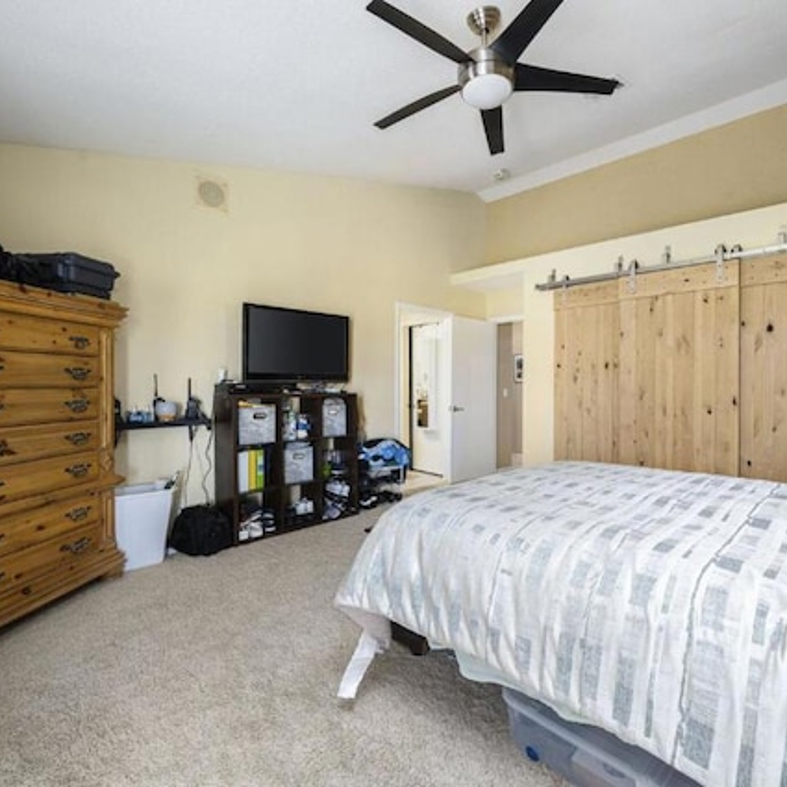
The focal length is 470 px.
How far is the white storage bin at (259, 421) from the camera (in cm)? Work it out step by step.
Edge pixels: (256, 403), (256, 445)
True size ≈ 30.6 cm
Apparent size = 445 - 403 = 42 px
Distance = focal length * true size / apparent size = 470 * 30.6 / 42 = 342.4 cm
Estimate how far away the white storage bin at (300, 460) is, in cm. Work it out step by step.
Edge pixels: (298, 442), (298, 483)
True size ≈ 32.9 cm
Apparent size = 483 - 442 = 41 px
Distance = focal length * true size / apparent size = 470 * 32.9 / 41 = 377.1 cm
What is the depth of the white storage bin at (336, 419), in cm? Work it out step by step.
Edge pixels: (334, 397), (334, 437)
True size ≈ 33.7 cm
Apparent size = 437 - 397 = 40 px
Distance = focal length * true size / apparent size = 470 * 33.7 / 40 = 396.0 cm
